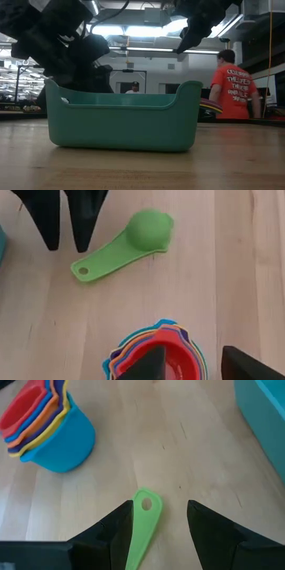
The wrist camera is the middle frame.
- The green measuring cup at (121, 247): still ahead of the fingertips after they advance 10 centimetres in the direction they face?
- yes
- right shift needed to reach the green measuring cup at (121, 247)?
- no
